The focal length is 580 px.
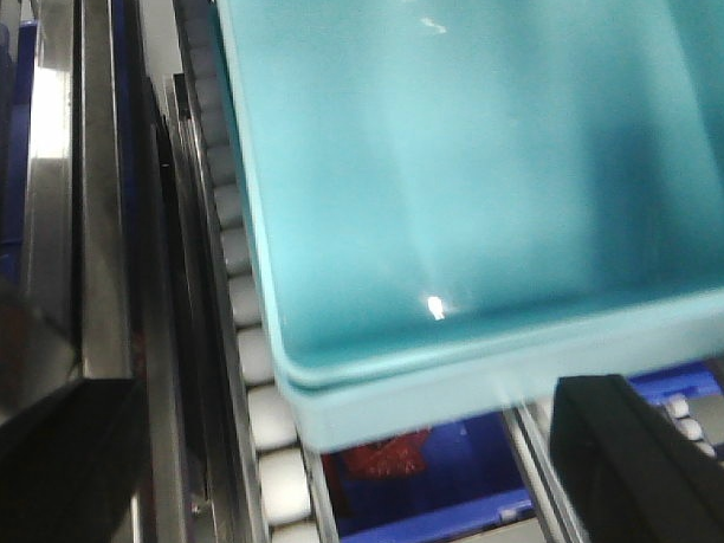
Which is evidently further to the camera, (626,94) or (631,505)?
(626,94)

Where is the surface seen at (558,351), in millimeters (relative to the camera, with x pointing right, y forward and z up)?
(69, 211, -28)

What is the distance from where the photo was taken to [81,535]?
3.41 inches

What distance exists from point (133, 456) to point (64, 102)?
34.6 centimetres

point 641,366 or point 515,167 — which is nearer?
point 641,366

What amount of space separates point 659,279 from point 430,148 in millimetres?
144

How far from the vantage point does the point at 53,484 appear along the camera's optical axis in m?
0.08

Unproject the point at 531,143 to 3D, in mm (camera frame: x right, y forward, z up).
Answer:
(97, 337, 74)

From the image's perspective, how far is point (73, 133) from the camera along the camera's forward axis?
0.37 m

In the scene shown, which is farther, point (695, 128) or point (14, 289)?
point (695, 128)

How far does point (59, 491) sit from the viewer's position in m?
0.08

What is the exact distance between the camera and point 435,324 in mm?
306

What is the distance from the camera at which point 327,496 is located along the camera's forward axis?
304 millimetres

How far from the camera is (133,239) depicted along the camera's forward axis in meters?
0.35

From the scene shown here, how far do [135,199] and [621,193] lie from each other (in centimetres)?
29.3

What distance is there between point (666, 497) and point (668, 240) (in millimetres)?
290

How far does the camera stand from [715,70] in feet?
1.13

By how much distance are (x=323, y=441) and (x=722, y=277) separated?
23.8cm

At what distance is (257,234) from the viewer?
0.20 m

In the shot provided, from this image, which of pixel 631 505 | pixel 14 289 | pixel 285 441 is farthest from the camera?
pixel 285 441

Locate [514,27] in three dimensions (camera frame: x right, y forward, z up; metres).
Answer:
(0.091, 0.350, 0.147)

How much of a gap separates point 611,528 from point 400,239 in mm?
235

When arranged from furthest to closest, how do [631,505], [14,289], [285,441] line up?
[285,441] > [14,289] > [631,505]
